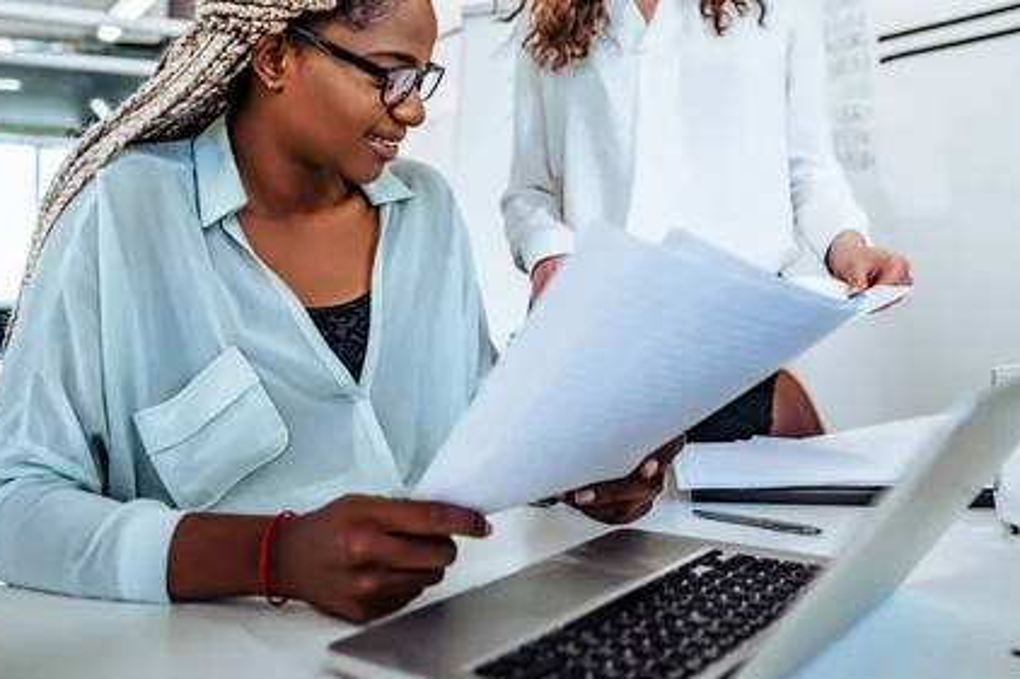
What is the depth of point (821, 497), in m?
0.953
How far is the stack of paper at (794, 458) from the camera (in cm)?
105.0
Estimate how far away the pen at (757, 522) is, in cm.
87.1
